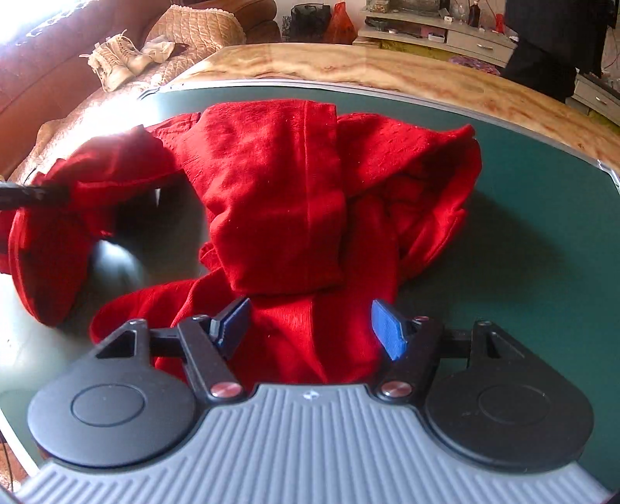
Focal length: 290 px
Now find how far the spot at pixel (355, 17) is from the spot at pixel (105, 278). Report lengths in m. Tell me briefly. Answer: Straight line: 2.031 m.
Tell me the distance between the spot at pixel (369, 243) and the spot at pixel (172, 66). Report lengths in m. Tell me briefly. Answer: ~1.092 m
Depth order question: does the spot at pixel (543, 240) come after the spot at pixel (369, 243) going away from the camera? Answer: yes
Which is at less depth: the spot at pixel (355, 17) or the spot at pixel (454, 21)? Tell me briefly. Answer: Should be the spot at pixel (454, 21).
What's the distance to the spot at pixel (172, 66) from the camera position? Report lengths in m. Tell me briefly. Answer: About 0.848 m.
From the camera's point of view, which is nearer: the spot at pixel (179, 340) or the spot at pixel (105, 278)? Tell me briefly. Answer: Should be the spot at pixel (179, 340).
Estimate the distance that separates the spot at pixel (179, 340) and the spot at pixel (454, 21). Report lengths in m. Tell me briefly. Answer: Roughly 2.078 m in a straight line.
